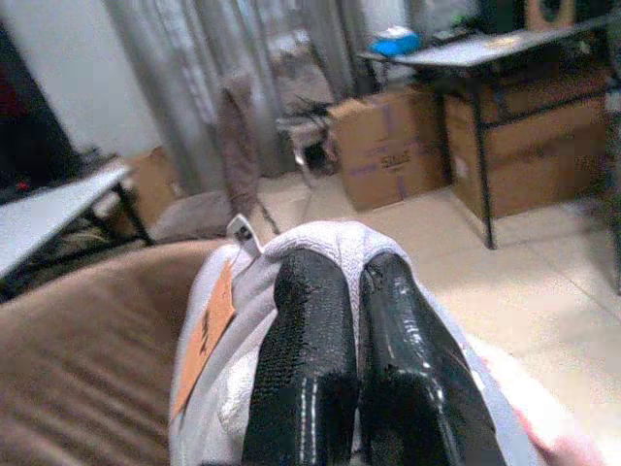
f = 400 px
Tell me the distance from the viewpoint to point (233, 145). Round it. Spell it out.
one hundred twenty-six centimetres
Depth-wise, point (332, 260) or point (118, 305): which comes first?
point (332, 260)
I need to know which of point (590, 292) and point (81, 344) is farther from the camera.
point (590, 292)
How far does the camera sit from point (555, 407)? Round it. Spell it out.
sixty centimetres
